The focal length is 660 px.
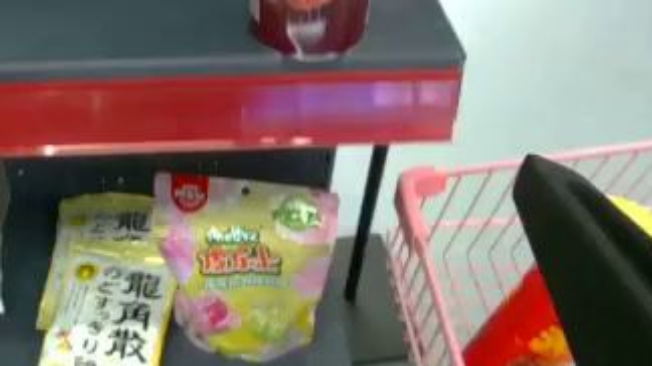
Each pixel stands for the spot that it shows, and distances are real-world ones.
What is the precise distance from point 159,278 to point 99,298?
0.234ft

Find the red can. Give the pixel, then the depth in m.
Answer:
(528, 340), 0.488 m

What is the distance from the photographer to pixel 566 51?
2.28 meters

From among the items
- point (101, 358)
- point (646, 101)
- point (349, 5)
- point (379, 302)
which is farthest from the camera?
point (646, 101)

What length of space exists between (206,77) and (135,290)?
430 millimetres

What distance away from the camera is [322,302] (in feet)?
2.46

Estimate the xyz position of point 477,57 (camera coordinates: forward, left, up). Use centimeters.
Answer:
(219.1, -45.9, 39.2)

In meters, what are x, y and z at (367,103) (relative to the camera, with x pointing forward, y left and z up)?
(0.362, -0.020, 0.042)

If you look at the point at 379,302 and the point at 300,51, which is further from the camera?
the point at 379,302

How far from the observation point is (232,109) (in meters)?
0.35

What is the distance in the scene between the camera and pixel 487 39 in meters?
2.28

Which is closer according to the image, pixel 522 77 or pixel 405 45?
pixel 405 45

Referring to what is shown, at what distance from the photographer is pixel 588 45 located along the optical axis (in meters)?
2.32

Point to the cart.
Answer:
(431, 242)

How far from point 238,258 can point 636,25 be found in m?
2.19

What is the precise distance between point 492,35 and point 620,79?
1.323 feet

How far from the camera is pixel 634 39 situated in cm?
236.9

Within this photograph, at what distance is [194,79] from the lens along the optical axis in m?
0.34

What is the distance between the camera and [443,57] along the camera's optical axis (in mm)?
365
